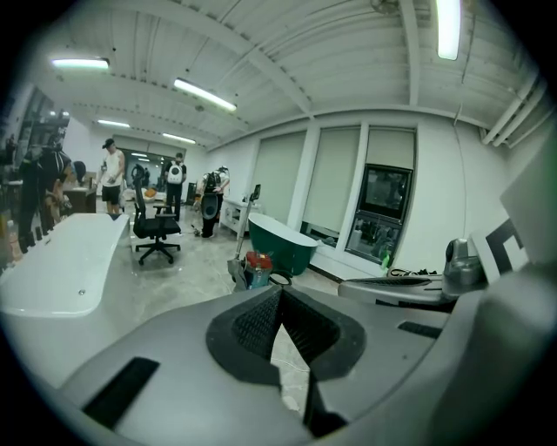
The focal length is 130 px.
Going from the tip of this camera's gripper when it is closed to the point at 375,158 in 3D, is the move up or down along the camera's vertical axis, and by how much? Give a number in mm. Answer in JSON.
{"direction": "up", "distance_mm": 1015}

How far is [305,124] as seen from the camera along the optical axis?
2267 mm

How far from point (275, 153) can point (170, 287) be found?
10.320ft

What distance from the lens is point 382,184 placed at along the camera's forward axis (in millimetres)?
1659

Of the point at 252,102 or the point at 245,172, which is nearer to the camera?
the point at 252,102

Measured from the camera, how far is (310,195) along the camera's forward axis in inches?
93.19

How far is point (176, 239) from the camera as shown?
1923mm

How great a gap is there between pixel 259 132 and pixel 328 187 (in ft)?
8.109

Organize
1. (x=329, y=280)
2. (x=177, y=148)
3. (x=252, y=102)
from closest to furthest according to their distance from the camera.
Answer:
(x=329, y=280)
(x=252, y=102)
(x=177, y=148)

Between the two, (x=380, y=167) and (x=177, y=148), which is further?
(x=177, y=148)

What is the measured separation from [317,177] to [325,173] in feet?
0.563

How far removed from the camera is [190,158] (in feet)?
15.064

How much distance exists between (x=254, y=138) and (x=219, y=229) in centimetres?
259.8

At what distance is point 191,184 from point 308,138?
16.524ft

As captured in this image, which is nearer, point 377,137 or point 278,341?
point 278,341

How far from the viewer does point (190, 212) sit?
3.950m

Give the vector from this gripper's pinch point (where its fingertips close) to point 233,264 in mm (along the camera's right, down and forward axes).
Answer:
(-438, 349, 1026)

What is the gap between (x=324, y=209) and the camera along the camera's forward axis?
219.6 cm

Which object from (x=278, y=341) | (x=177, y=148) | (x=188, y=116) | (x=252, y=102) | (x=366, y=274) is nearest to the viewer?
(x=278, y=341)

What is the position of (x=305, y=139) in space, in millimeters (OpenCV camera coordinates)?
(504, -1674, 2456)

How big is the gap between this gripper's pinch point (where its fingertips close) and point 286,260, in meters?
1.781

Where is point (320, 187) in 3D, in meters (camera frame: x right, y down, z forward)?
(0.708, -0.582, 2.239)

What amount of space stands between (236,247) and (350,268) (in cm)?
194.6

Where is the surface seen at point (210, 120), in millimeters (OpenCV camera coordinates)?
(-2005, -2846, 2949)

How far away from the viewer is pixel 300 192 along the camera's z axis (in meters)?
2.328

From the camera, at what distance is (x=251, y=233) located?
2.011 meters

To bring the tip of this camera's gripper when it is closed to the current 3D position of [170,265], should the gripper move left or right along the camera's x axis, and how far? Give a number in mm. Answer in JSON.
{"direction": "left", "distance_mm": 1352}
